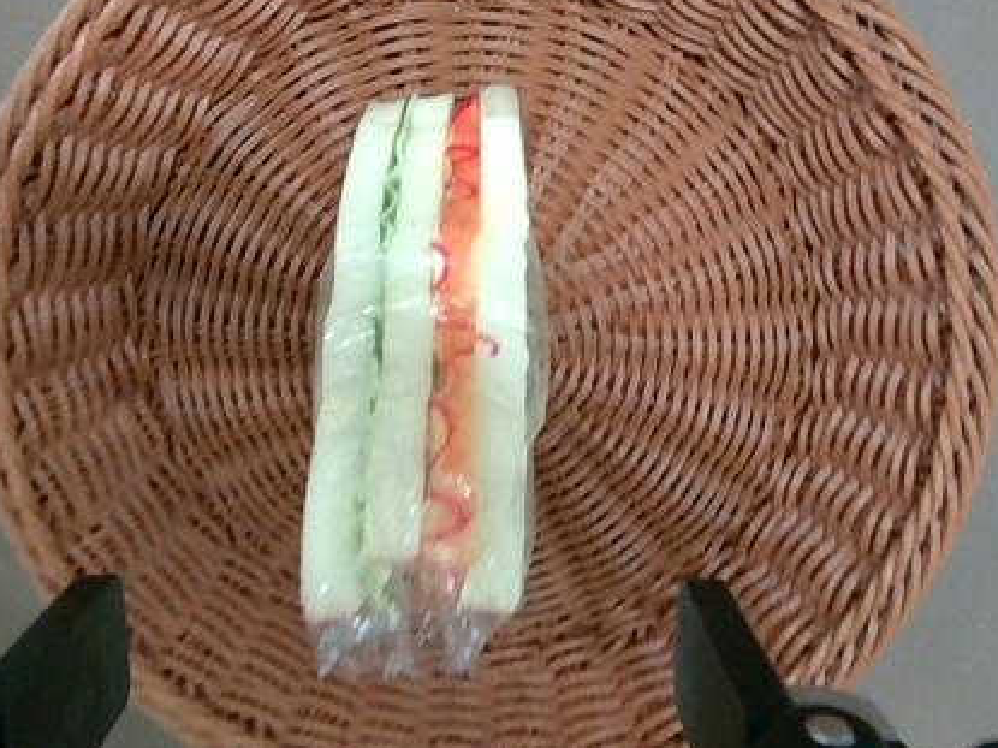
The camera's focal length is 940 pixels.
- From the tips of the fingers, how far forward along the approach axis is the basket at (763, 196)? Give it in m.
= 0.141
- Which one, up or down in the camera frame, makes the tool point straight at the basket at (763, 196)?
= up
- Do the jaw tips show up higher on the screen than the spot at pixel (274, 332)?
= no
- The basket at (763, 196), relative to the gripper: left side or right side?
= right
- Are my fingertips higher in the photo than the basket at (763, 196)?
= no
